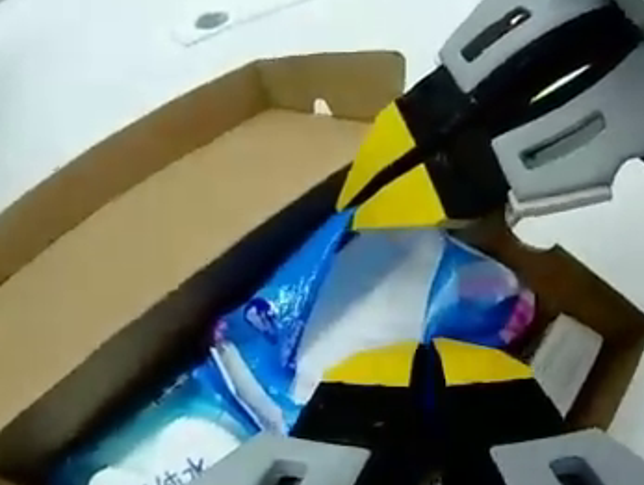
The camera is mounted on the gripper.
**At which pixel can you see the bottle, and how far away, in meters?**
Not in the image

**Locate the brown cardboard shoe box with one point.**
<101, 283>

